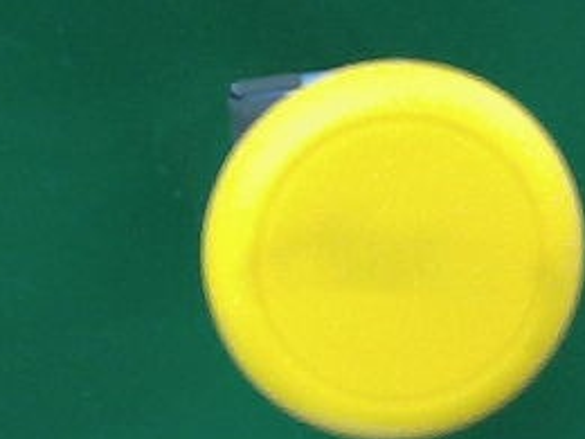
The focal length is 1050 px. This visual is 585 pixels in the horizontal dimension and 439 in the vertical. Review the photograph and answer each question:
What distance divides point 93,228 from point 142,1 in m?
0.038

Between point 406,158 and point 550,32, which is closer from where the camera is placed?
point 406,158

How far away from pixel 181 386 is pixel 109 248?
0.087 feet

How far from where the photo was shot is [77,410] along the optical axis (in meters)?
0.178

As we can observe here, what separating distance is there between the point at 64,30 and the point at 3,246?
3.7cm

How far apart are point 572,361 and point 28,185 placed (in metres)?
0.097

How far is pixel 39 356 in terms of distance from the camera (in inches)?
6.92

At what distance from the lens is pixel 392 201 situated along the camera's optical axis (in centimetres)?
13.8

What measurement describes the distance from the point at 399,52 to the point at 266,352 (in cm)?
5.9

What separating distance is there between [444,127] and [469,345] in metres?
0.029

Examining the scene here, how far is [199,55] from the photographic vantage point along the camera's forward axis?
0.170 metres

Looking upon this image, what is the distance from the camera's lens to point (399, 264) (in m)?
0.138

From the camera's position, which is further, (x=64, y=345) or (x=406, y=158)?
(x=64, y=345)

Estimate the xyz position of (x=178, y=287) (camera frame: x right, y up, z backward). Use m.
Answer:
(-0.019, -0.011, -0.176)

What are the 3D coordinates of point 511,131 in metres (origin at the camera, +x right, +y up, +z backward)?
(0.029, 0.012, -0.140)

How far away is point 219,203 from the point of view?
145 millimetres

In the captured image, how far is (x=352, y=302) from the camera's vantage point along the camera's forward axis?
0.139m

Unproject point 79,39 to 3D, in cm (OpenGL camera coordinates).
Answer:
(-3.4, 2.9, -16.8)

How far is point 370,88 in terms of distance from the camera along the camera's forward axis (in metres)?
0.138

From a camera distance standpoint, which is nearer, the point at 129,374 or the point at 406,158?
the point at 406,158

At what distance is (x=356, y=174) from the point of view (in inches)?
5.41
